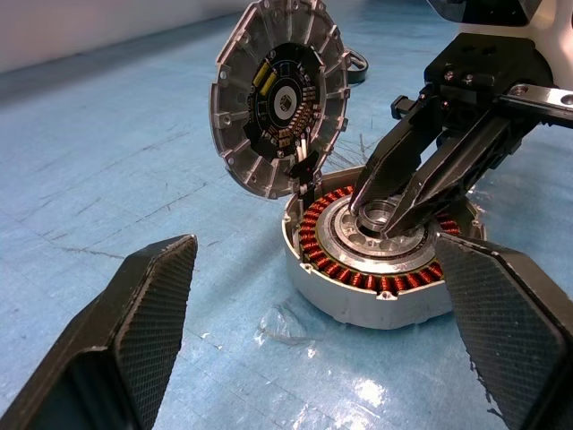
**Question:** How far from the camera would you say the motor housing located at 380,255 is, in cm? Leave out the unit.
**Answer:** 15.7

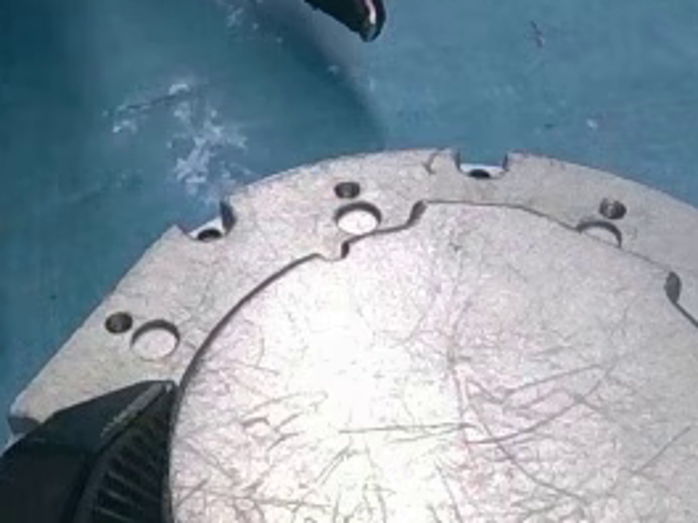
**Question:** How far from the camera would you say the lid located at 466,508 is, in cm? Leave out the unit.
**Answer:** 9.2

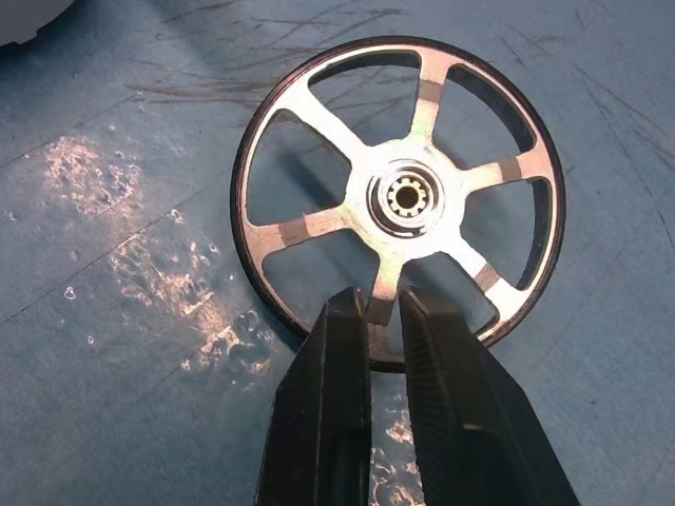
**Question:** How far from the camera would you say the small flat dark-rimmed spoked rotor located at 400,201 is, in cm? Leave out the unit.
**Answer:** 10.0

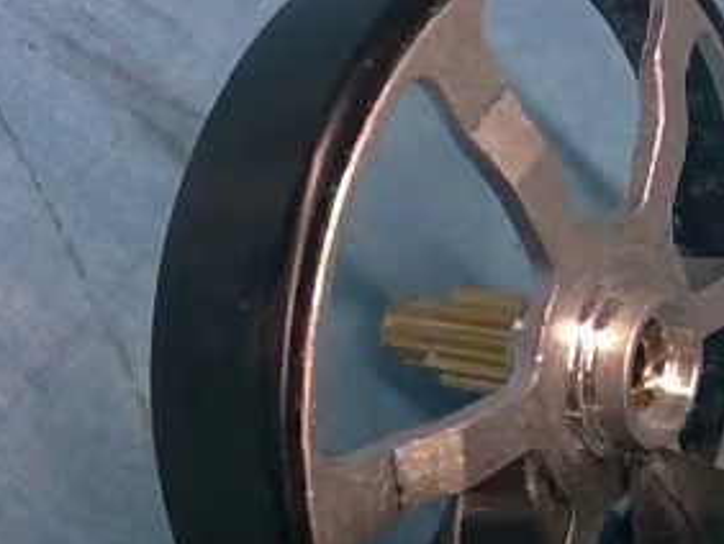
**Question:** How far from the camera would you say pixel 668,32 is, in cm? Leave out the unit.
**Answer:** 10.8

